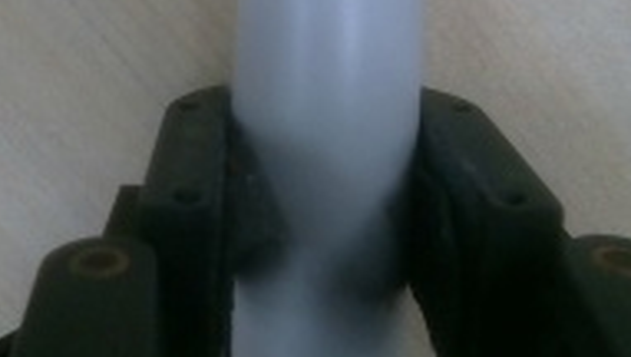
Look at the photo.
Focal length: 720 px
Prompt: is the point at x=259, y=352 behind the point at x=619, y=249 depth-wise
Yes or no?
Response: yes

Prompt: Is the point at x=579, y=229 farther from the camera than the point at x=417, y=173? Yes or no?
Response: yes

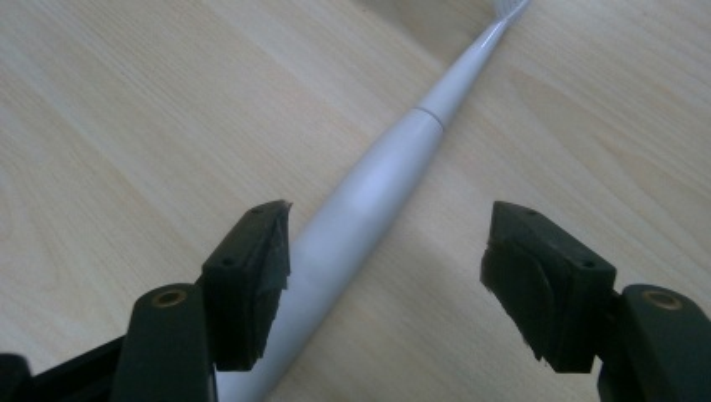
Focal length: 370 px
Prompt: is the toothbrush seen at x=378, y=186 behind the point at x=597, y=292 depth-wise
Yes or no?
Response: yes

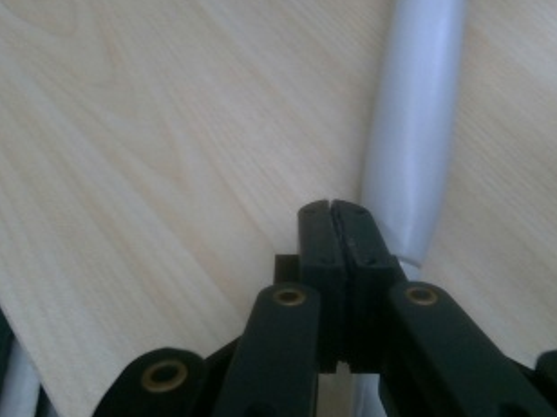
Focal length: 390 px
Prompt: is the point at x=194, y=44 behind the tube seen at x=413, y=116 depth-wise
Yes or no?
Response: yes

